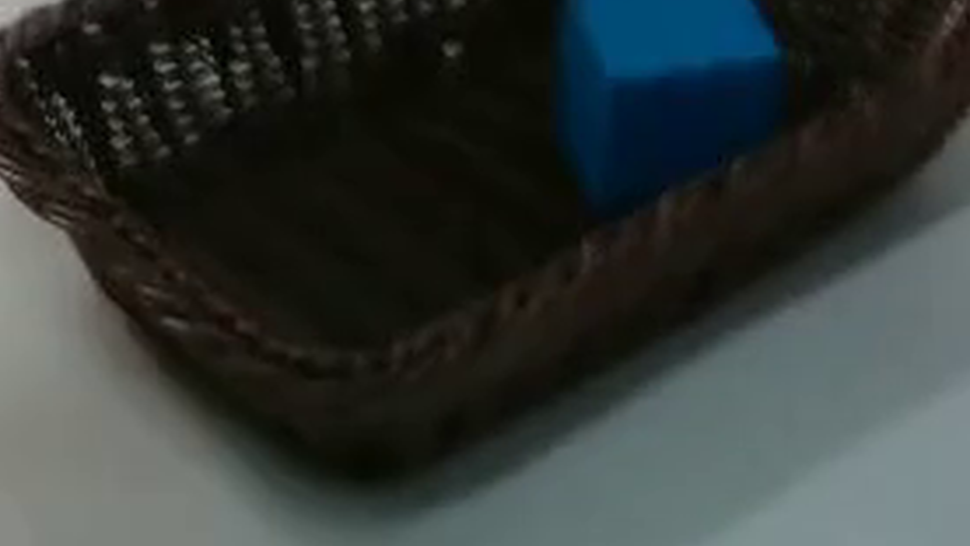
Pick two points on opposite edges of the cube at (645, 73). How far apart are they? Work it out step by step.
True span ≈ 6.6 cm
Edge pixels: (557, 116), (762, 17)
Apparent span = √((762 - 557)² + (116 - 17)²) = 228 px
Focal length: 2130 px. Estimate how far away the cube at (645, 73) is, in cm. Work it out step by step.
Distance = focal length × true span / apparent span = 2130 × 6.6 / 228 = 61.7 cm
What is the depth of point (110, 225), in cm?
55.0
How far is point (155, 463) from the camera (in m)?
0.58
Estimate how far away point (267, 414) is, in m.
0.54
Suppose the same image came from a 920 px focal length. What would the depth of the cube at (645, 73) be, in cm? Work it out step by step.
Distance = focal length × true span / apparent span = 920 × 6.6 / 228 = 26.6 cm
